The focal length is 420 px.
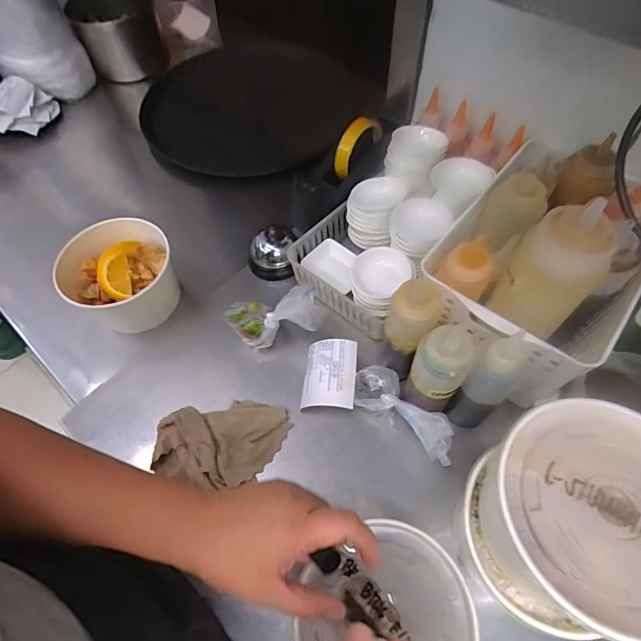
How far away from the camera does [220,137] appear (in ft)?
3.021

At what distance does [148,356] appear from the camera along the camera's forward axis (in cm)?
54.8

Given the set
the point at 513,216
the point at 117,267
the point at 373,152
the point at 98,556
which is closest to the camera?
the point at 98,556

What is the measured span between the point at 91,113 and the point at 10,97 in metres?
0.121

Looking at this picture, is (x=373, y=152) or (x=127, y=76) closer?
(x=373, y=152)

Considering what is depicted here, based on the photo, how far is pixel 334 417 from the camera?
1.576ft

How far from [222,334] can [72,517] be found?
0.993ft

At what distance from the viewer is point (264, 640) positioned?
385 mm

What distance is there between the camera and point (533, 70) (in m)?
0.455

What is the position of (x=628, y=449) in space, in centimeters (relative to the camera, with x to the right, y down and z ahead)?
(20.1, 8.4, 27.4)

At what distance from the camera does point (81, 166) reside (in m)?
0.843

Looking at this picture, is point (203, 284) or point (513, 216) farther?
point (203, 284)

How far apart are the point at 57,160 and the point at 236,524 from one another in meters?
0.842

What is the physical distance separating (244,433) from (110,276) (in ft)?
0.810

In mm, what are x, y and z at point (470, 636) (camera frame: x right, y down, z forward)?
(112, 237, 315)

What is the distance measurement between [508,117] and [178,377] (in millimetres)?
509

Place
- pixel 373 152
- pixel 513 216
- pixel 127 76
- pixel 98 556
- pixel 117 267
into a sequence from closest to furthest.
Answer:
pixel 98 556
pixel 513 216
pixel 117 267
pixel 373 152
pixel 127 76

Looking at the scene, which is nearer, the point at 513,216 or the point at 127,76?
the point at 513,216

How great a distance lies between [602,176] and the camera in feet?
1.380

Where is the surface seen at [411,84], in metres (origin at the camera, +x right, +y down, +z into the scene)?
(0.121, -0.313, 0.556)

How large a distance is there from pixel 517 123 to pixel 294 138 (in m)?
0.564

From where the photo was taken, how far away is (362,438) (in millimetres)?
467

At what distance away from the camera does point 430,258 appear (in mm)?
418
